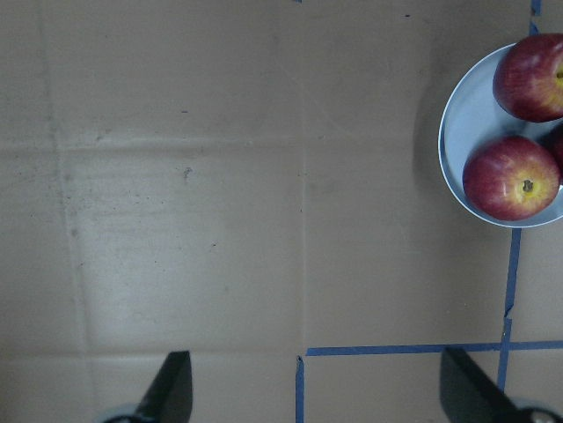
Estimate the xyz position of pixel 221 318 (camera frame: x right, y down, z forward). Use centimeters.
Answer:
(-6.9, 11.9, 46.1)

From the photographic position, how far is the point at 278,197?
17.14 inches

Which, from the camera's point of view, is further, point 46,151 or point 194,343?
point 194,343

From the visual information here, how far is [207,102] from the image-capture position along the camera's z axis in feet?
1.359

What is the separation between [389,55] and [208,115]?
7.55 inches

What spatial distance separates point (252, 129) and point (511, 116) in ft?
0.865

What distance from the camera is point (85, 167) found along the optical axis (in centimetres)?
42.4

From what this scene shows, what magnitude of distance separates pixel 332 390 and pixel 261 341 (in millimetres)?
104

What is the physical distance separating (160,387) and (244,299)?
0.340 meters

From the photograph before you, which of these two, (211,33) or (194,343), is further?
(194,343)

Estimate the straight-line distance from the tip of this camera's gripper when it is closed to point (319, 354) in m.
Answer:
0.330

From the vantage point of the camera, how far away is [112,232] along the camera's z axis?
438 millimetres

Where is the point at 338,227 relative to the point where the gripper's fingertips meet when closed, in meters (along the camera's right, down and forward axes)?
(0.048, -0.042, 0.282)

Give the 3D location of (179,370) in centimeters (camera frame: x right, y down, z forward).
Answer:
(-3.3, 5.1, 13.2)

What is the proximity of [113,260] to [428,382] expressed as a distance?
38.9 cm

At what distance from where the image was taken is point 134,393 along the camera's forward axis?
1.560 ft

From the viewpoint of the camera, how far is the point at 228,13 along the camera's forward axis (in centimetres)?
39.8

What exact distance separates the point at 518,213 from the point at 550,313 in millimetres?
174

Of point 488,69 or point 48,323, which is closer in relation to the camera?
point 488,69

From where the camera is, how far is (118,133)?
419 mm

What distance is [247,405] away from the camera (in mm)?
483

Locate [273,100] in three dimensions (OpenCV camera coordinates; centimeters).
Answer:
(-1.0, -11.4, 41.5)

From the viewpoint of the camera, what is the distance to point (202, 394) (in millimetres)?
479

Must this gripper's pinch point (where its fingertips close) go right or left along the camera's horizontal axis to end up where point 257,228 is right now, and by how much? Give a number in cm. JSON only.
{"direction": "left", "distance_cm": 4.0}

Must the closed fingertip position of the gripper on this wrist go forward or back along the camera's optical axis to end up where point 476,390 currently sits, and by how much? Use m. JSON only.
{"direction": "back", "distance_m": 0.043}
